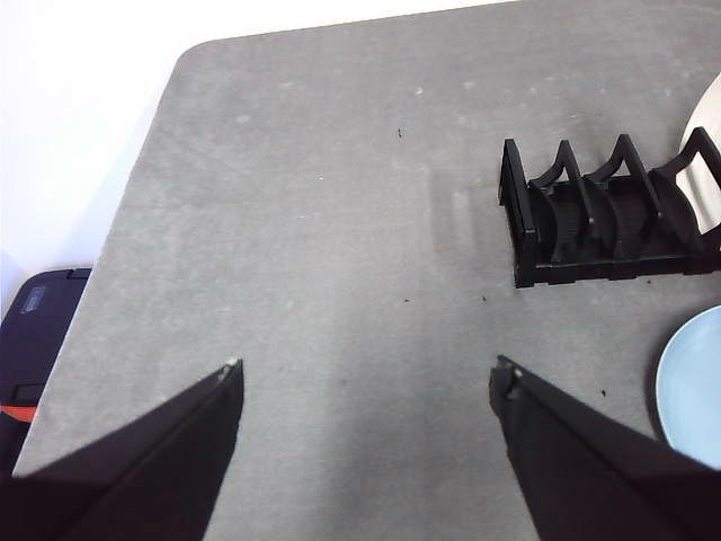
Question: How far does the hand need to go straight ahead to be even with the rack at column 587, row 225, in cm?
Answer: about 30.2 cm

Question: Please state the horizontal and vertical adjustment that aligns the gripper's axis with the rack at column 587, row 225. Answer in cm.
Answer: right by 18.3 cm, down by 4.4 cm

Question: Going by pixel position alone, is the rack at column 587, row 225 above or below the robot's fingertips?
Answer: above

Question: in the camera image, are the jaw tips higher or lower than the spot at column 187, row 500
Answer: higher

